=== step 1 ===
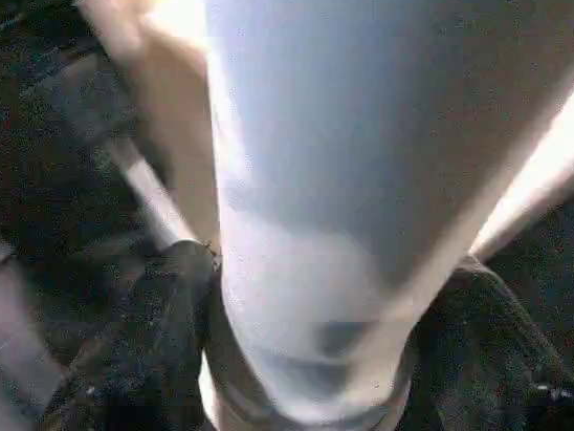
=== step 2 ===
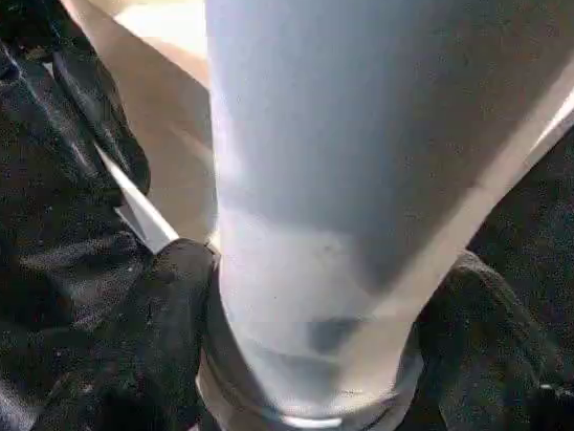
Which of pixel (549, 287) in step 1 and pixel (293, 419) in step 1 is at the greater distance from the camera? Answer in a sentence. The more distant is pixel (549, 287) in step 1.
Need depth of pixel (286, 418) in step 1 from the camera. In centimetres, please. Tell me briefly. Somewhere near 9.0 cm.
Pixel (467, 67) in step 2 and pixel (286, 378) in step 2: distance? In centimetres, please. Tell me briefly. approx 6.4 cm
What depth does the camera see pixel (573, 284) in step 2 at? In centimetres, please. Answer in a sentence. The camera is 19.8 cm from pixel (573, 284) in step 2.
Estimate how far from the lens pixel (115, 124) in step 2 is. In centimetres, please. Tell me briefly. 16.7 cm from the camera.
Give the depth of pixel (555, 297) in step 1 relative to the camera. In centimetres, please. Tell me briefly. Close to 20.1 cm.
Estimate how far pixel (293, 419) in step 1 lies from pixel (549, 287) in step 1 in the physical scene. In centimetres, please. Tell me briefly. About 17.1 cm, straight-line.
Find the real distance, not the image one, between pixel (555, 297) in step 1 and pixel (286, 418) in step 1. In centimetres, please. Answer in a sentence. That's roughly 17.2 cm.
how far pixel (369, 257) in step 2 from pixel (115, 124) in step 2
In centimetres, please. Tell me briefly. About 14.3 cm, straight-line.
